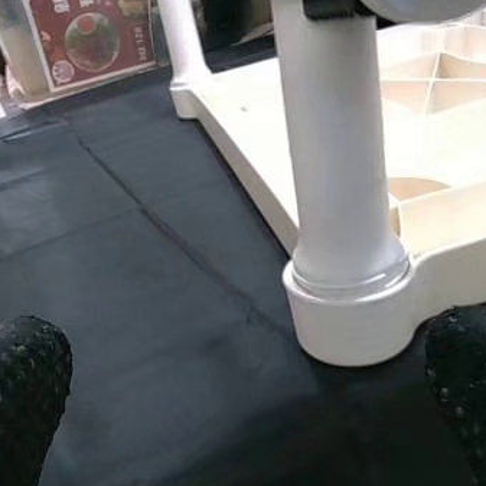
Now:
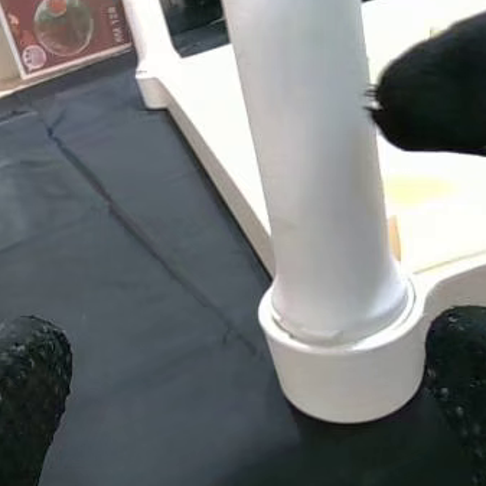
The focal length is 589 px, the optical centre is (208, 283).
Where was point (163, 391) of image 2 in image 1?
[196, 358]
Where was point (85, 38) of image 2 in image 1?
[112, 55]
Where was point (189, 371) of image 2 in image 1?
[218, 342]
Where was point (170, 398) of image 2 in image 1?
[202, 364]
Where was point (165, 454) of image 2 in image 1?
[199, 407]
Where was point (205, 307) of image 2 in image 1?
[230, 293]
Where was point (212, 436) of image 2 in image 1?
[239, 392]
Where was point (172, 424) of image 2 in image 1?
[204, 383]
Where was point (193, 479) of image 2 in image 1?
[224, 425]
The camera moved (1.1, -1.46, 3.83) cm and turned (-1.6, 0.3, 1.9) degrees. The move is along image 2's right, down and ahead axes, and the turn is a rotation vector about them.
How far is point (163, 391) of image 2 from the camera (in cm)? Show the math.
In image 1: (196, 358)
Lens distortion: small
Corrected for the turn = (196, 358) rotated by (1.6, -0.3, -1.9) degrees = (195, 342)
Disparity in y = 342 − 391 = -49 px
Pixels from centre = 342 − 283 = 59 px
Depth = (focal length × move down − pixels from centre × move ahead) / disparity = (589 × (-1.46) − 59 × 3.83) / (-49) = (-859.94 − 225.97) / (-49) = -1085.91 / (-49) = 22.2 cm
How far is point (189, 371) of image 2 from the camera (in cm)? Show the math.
In image 1: (218, 342)
Lens distortion: small
Corrected for the turn = (218, 342) rotated by (1.6, -0.3, -1.9) degrees = (217, 325)
Disparity in y = 325 − 371 = -46 px
Pixels from centre = 325 − 283 = 42 px
Depth = (focal length × move down − pixels from centre × move ahead) / disparity = (589 × (-1.46) − 42 × 3.83) / (-46) = (-859.94 − 160.86) / (-46) = -1020.8 / (-46) = 22.2 cm
